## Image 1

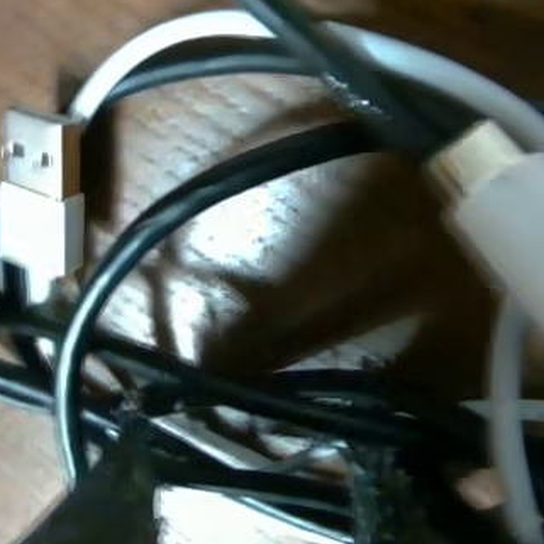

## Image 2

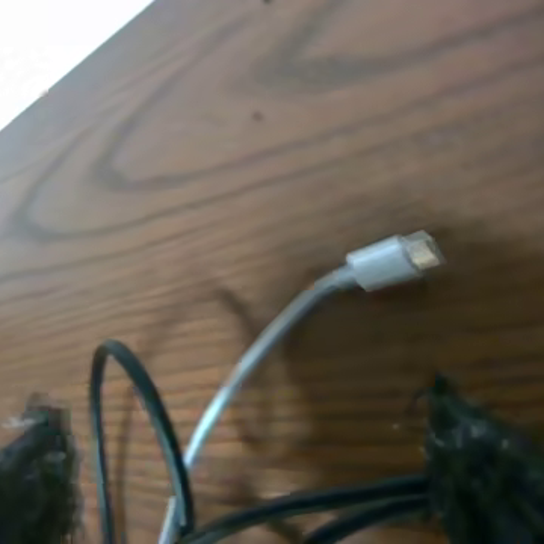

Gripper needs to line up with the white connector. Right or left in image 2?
right
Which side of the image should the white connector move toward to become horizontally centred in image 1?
right
